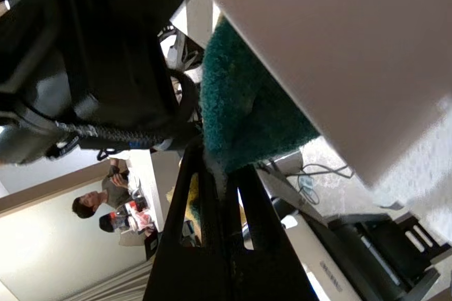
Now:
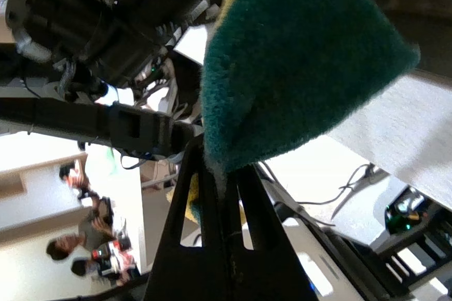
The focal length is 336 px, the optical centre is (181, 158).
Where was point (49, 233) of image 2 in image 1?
[75, 189]
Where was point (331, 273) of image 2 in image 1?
[330, 283]
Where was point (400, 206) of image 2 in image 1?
hidden
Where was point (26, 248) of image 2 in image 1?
[54, 205]
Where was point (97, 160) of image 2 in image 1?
hidden
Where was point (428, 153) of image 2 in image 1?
[447, 187]
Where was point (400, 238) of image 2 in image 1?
hidden
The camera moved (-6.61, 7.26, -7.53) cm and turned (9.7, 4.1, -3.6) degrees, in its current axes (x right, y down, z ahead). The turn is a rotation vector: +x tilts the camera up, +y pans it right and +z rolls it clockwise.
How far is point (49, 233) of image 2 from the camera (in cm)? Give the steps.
In image 1: (75, 189)
Lens distortion: small
Without the rotation = (75, 189) rotated by (-9.7, -4.1, 3.6) degrees = (41, 241)
Disparity in x = 41 - 49 = -8 px, too small to triangulate
Depth by eye ≈ 362.0 cm
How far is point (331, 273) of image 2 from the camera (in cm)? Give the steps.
In image 1: (330, 283)
Lens distortion: small
Without the rotation = (330, 283) rotated by (-9.7, -4.1, 3.6) degrees = (303, 357)
Disparity in y = 357 - 273 = 84 px
Pixels from centre = 357 - 158 = 199 px
Depth = (focal length · move down - pixels from centre · move ahead) / disparity = (336 · 7.26 - 199 · (-7.53)) / 84 = (2439.36 - (-1498.47)) / 84 = 3937.83 / 84 = 46.9 cm
